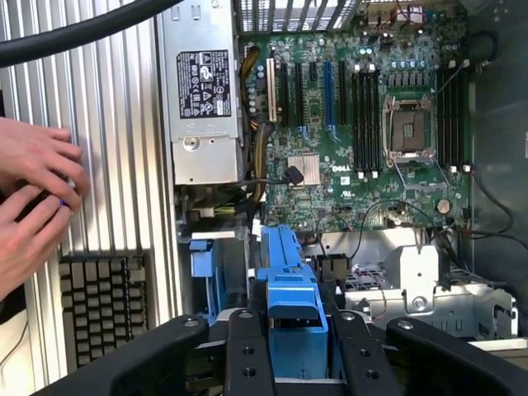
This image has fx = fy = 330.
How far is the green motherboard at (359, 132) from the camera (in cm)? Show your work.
Real size ≈ 27.5 cm
Edge pixels: (354, 27), (364, 217)
Size in the image = √((364 − 354)² + (217 − 27)²) = 190 px
Distance from the camera = focal length × real size / size in the image = 330 × 27.5 / 190 = 47.8 cm
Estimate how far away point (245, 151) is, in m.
0.424
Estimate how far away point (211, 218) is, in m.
0.400
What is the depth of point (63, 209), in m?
0.437
